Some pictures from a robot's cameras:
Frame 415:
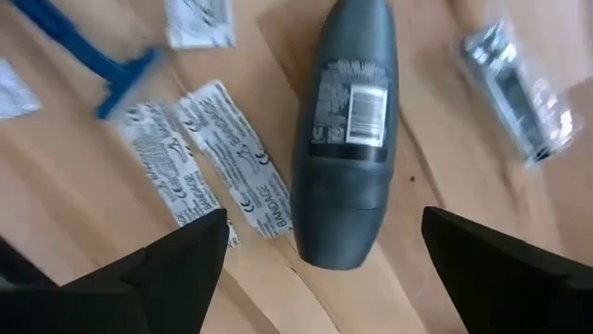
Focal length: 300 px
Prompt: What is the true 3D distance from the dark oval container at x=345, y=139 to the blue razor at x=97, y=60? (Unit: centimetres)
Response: around 10.7 cm

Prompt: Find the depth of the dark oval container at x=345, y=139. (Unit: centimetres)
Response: around 12.5 cm

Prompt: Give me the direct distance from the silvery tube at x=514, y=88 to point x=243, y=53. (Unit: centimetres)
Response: around 13.0 cm

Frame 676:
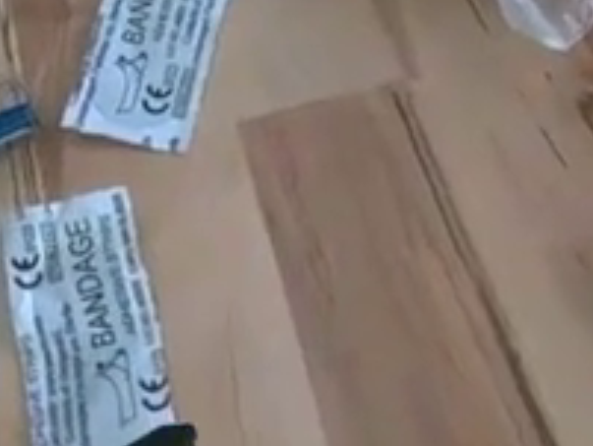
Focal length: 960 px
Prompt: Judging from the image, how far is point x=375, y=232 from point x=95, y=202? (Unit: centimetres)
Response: around 6.0 cm

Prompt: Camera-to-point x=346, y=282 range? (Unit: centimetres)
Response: around 20.0 cm

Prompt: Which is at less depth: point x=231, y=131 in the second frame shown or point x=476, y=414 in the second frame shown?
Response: point x=476, y=414 in the second frame shown

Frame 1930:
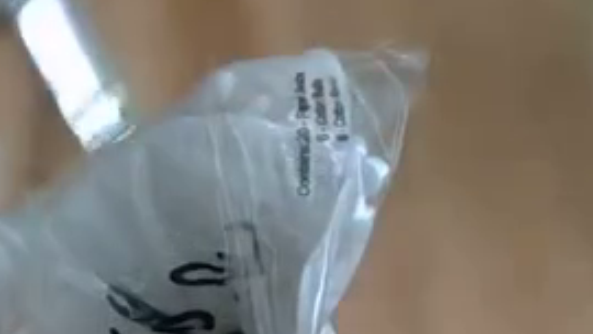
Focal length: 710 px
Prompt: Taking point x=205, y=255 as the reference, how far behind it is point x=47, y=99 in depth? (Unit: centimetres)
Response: around 14.1 cm

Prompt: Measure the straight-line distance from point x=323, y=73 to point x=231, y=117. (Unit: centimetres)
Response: around 1.9 cm

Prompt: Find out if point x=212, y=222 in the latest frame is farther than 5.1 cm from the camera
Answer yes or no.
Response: yes

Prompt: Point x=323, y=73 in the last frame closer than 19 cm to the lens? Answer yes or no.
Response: yes

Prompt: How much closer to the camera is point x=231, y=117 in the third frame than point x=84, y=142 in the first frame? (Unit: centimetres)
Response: 4.1 cm

